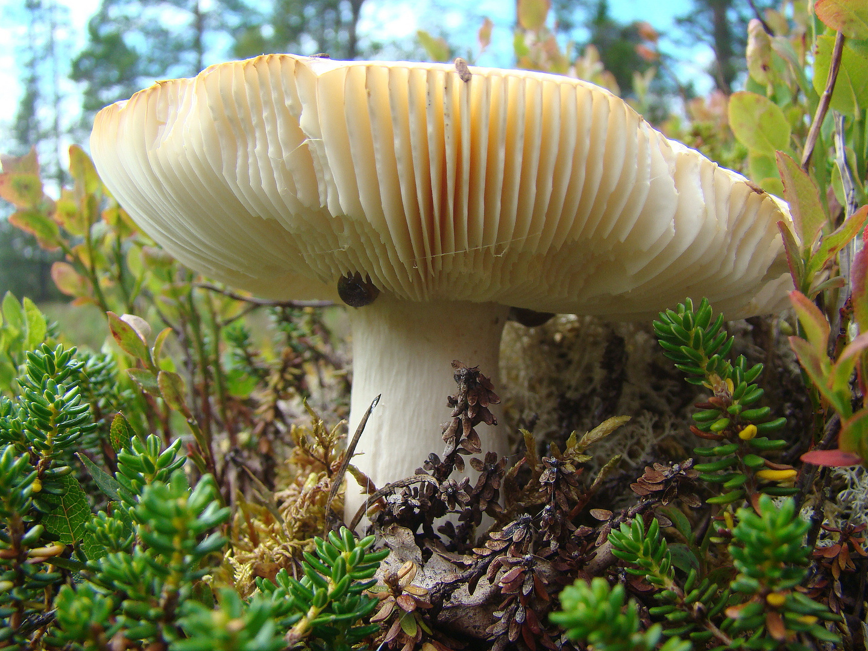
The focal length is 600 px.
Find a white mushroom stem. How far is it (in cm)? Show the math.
Location: (414, 381)
Opposite edges: (348, 520), (452, 301)
Size in pixels = sqrt((452 - 348)^2 + (520 - 301)^2) = 242 px
Physical size: about 4.6 cm
Distance = focal length * physical size / size in pixels = 600 * 4.6 / 242 = 11.4 cm
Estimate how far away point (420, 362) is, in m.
0.115
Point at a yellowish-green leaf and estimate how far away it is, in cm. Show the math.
Location: (801, 199)
Opposite edges: (783, 152), (815, 240)
Size in pixels = sqrt((815 - 783)^2 + (240 - 152)^2) = 94 px
Physical size: about 1.3 cm
Distance = focal length * physical size / size in pixels = 600 * 1.3 / 94 = 8.3 cm
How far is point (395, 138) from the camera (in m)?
0.079
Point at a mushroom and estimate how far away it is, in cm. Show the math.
Location: (434, 211)
Opposite edges: (100, 169), (783, 258)
Size in pixels = sqrt((783 - 100)^2 + (258 - 169)^2) = 689 px
Physical size: about 10.1 cm
Distance = focal length * physical size / size in pixels = 600 * 10.1 / 689 = 8.8 cm
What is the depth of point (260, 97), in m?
0.079
